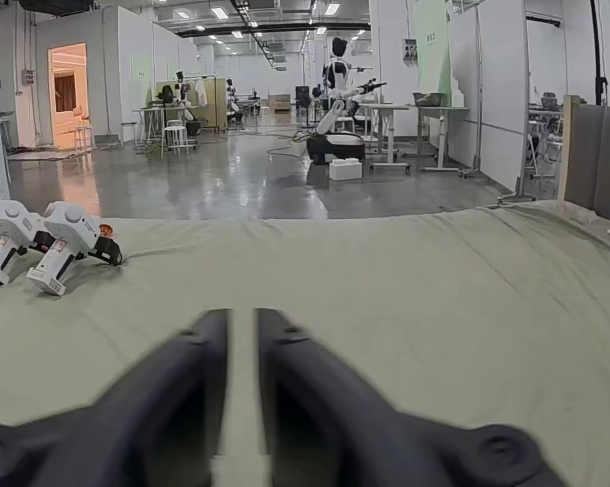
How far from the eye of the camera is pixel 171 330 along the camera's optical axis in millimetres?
554

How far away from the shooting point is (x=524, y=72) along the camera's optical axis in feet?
7.242

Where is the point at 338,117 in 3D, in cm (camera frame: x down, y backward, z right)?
(-150.1, -402.1, 44.0)

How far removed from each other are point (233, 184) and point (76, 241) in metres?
2.960

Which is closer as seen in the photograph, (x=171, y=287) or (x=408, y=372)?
(x=408, y=372)

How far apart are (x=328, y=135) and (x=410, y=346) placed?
12.409 ft

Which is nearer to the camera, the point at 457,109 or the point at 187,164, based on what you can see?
the point at 457,109

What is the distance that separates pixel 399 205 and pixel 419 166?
144.7 centimetres

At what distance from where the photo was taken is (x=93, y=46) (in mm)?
5255

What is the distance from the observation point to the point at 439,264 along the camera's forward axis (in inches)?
30.73

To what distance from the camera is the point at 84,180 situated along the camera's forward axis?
364.7 cm

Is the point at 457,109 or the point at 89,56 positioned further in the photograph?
the point at 89,56

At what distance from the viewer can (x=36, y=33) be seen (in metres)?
4.909

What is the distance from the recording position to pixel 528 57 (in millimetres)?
2147

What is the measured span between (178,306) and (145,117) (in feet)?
21.739

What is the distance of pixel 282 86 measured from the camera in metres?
6.511

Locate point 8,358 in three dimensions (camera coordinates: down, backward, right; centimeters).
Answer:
(21.9, -40.7, -44.8)

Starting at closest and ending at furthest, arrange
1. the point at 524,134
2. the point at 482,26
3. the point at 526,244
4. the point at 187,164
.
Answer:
the point at 526,244
the point at 524,134
the point at 482,26
the point at 187,164

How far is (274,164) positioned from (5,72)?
6.066 meters

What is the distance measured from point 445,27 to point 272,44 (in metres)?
4.231

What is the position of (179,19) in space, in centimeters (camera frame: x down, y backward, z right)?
(-493.0, -620.9, -271.0)

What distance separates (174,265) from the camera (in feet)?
2.508

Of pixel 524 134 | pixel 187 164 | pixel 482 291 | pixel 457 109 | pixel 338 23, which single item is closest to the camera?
pixel 482 291
